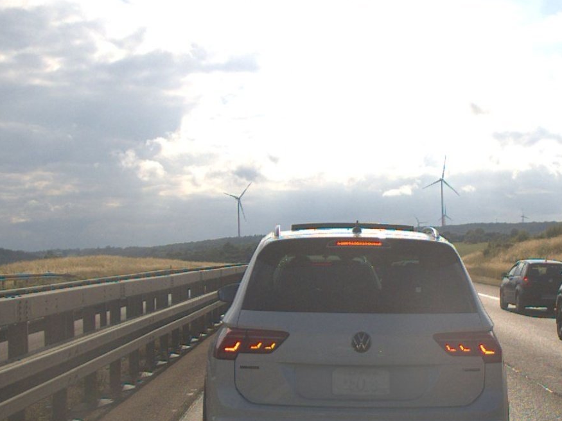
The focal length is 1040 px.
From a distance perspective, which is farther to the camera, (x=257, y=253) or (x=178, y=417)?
(x=178, y=417)

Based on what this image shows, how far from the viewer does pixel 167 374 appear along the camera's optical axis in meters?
13.7

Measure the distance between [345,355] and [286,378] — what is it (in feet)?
1.57

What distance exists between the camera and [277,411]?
5513 mm

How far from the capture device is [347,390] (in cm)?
568

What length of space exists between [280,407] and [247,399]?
0.60 feet

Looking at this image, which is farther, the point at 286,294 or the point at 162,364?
the point at 162,364

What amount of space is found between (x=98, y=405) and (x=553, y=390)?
503 cm

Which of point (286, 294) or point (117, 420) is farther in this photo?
point (117, 420)

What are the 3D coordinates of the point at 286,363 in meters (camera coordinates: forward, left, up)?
(5.56, -0.03, -0.78)

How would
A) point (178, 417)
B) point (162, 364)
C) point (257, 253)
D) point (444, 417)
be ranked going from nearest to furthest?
1. point (444, 417)
2. point (257, 253)
3. point (178, 417)
4. point (162, 364)

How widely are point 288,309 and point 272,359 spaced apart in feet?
0.90

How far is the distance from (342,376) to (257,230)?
0.89 metres

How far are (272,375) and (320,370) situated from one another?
26cm

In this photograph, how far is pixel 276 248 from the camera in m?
5.81

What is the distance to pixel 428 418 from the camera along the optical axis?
17.9 ft

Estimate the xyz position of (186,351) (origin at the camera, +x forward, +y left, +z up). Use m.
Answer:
(17.16, 1.55, -2.22)

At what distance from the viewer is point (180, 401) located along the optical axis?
417 inches

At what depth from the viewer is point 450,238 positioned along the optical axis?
5532 mm

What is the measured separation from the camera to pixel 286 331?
18.4ft

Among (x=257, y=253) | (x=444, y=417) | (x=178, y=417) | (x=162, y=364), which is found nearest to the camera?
(x=444, y=417)

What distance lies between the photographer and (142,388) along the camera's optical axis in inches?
486

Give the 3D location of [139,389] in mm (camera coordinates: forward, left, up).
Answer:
(12191, 1653, -2008)
